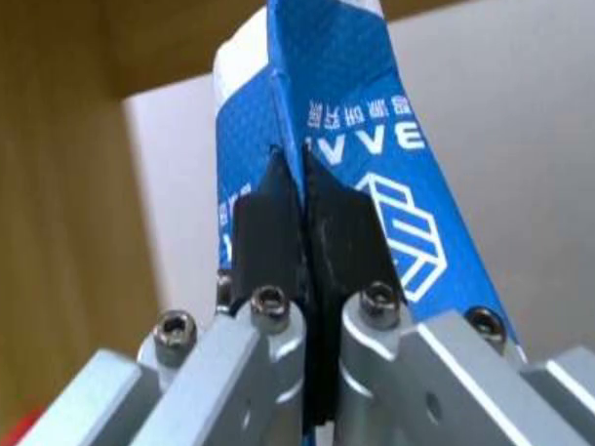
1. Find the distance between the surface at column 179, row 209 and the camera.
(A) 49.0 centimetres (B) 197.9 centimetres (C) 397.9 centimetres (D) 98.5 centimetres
(D)
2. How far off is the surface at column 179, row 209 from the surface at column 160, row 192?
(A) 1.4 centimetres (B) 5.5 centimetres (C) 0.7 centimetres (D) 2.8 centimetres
(B)
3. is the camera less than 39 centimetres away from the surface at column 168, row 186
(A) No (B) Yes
(A)
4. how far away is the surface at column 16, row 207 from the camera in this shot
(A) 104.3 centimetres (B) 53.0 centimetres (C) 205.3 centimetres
(B)
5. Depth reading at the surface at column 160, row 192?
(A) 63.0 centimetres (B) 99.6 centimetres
(B)
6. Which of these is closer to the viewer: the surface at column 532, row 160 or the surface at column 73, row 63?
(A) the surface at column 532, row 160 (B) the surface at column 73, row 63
(B)
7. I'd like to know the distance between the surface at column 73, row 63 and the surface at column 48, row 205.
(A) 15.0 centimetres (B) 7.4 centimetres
(A)
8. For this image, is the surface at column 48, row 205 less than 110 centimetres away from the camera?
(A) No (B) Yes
(B)
